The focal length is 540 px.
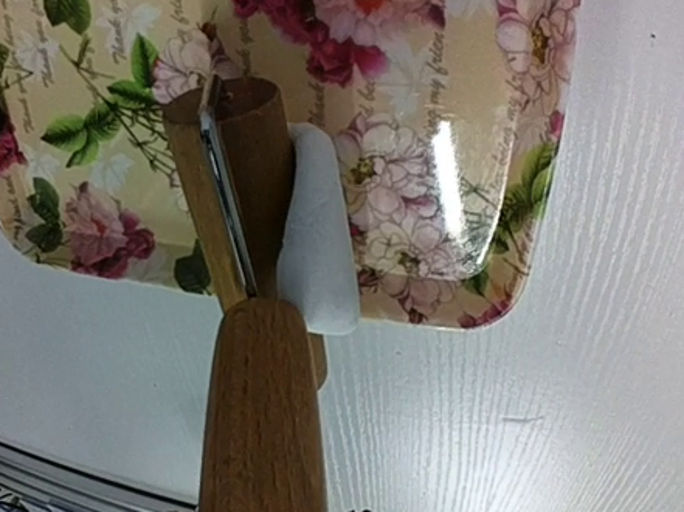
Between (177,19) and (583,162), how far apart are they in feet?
0.433

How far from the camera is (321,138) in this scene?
0.450ft

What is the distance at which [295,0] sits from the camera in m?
0.140

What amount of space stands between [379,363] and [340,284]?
0.091 meters

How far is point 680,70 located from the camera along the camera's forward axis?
129mm

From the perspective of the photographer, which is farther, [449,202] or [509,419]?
[509,419]

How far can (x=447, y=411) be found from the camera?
23.0cm

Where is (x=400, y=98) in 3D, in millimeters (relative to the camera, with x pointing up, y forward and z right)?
(46, 152, 18)

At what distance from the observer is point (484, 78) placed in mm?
143

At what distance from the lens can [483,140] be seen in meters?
0.155

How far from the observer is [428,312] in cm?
18.3

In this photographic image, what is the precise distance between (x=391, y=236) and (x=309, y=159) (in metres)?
0.057

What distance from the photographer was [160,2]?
5.81 inches

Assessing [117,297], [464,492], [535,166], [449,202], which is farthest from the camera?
[464,492]

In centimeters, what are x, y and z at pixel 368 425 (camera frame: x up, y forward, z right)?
(-8.1, 24.7, 1.4)

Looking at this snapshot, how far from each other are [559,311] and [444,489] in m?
0.135

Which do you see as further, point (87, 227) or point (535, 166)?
point (87, 227)

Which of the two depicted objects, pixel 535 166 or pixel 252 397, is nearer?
pixel 252 397

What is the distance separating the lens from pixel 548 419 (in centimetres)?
22.0

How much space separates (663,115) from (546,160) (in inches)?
1.67

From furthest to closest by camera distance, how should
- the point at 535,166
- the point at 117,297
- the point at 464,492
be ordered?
the point at 464,492 → the point at 117,297 → the point at 535,166

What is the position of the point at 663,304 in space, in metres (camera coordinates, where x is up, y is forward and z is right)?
(-0.017, 0.175, 0.120)

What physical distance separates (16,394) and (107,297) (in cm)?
17.3
